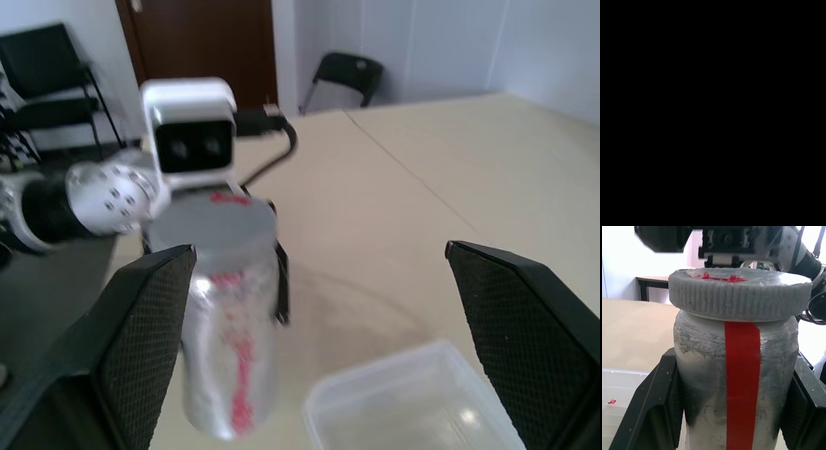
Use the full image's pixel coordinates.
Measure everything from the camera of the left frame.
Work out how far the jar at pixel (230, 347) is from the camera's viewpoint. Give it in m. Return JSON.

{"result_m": 0.152}

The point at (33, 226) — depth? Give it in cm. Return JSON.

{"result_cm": 27.8}

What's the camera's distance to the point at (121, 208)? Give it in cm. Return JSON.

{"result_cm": 27.8}

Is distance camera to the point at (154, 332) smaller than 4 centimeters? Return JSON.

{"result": false}

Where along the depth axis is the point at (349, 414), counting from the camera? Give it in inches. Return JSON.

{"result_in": 9.9}

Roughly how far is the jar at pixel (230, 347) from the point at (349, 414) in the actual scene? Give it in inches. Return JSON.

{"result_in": 5.6}

